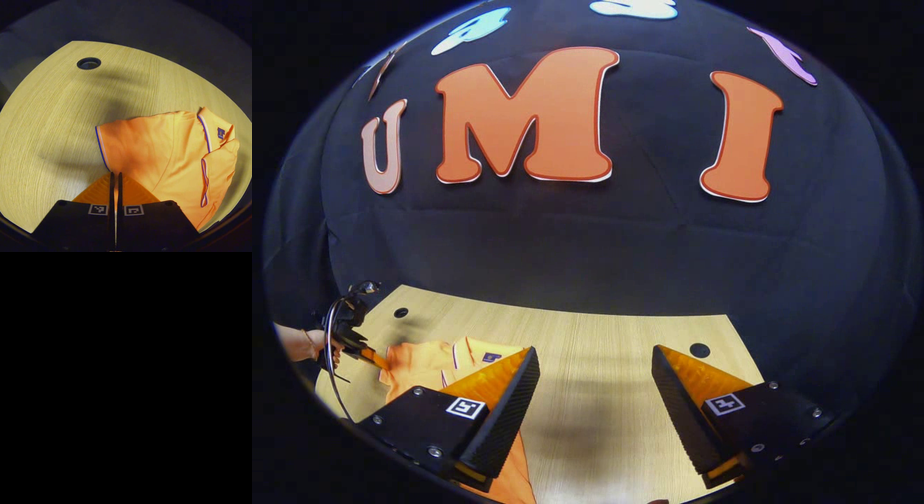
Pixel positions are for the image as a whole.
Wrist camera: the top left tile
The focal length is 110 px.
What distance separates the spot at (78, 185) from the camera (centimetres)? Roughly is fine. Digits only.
15
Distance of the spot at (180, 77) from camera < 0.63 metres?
yes
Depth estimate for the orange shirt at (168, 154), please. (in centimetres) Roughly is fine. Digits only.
19
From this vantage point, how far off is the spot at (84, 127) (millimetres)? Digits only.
187
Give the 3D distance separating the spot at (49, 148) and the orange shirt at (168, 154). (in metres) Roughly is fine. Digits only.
0.22
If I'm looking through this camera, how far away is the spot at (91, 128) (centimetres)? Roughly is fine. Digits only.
19
